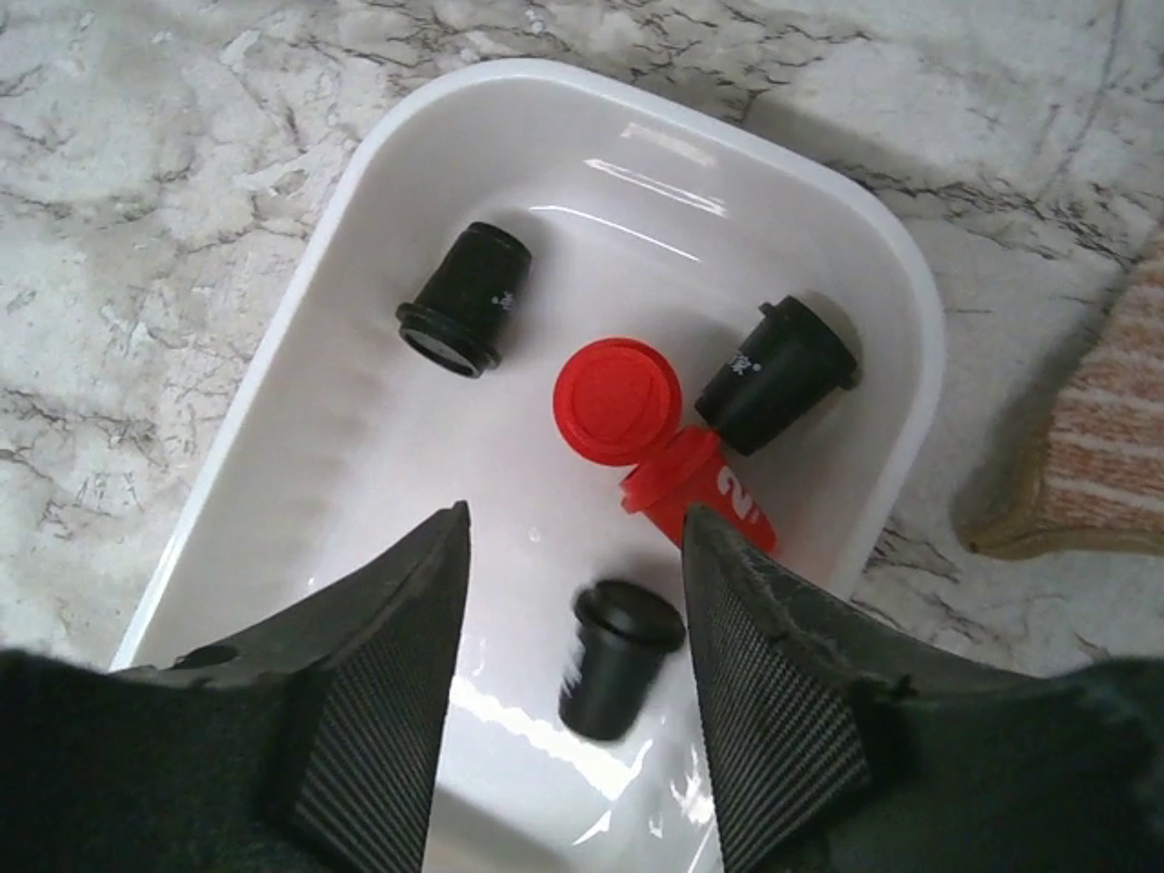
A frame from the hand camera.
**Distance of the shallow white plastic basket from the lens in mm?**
~239 millimeters

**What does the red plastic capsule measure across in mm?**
~36 millimeters

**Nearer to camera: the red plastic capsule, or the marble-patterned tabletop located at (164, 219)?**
the red plastic capsule

